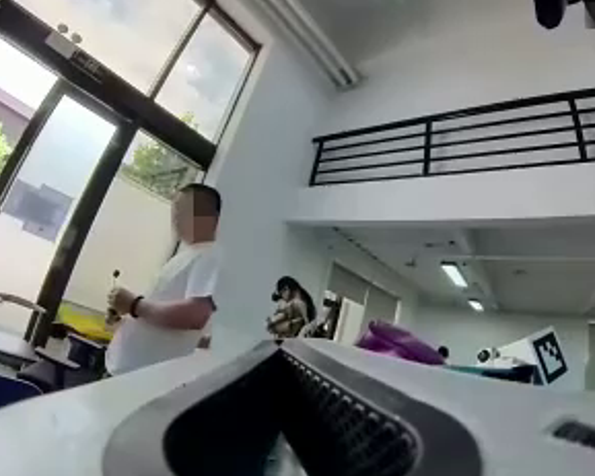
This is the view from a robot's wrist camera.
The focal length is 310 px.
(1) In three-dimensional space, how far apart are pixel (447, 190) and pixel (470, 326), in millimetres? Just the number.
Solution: 4600
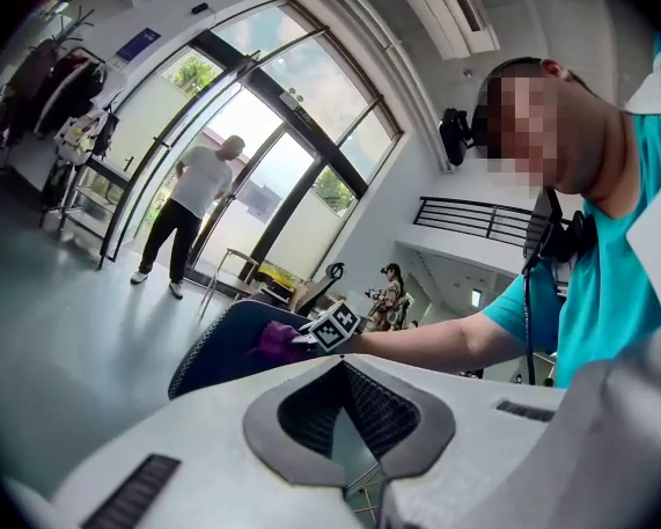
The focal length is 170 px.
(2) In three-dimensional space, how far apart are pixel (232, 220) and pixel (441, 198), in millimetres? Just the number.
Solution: 4074
